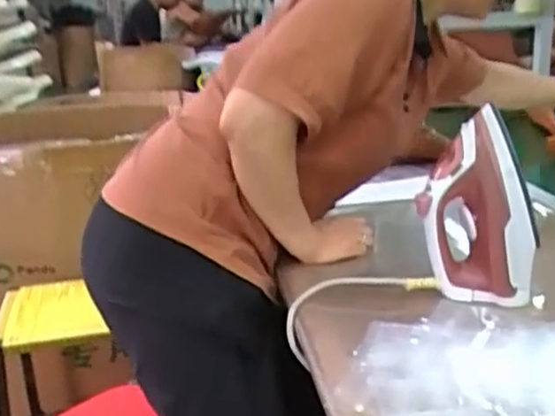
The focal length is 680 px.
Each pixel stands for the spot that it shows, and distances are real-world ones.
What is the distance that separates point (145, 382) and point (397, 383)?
35.0 centimetres

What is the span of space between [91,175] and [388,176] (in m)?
0.616

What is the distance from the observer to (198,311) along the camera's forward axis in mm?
803

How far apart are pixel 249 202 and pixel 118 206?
168mm

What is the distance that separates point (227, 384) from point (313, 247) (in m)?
0.242

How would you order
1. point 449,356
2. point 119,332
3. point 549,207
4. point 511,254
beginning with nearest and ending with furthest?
point 449,356
point 511,254
point 119,332
point 549,207

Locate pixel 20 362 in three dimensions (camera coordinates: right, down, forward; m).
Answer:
(-0.534, 0.322, 1.450)

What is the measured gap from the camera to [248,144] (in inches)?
32.57

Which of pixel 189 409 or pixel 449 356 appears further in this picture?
pixel 189 409

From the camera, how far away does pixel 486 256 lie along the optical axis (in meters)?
0.845

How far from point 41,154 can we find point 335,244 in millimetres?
740

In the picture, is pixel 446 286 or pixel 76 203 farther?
pixel 76 203

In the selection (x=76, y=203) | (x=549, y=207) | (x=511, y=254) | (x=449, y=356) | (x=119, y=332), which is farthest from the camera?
(x=76, y=203)

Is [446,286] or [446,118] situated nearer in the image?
[446,286]

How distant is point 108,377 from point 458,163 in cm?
120.5

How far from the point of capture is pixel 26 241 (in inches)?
59.66

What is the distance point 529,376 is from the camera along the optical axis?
647 millimetres

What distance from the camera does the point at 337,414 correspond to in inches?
24.00

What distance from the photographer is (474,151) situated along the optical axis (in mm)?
818

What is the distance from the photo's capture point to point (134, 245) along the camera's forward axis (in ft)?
2.761

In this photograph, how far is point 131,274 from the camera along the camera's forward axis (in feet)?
2.785

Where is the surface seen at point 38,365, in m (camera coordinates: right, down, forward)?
(-0.519, 0.342, 1.513)

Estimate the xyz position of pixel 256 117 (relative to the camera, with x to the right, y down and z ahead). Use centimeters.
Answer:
(-2.4, -10.5, 79.1)
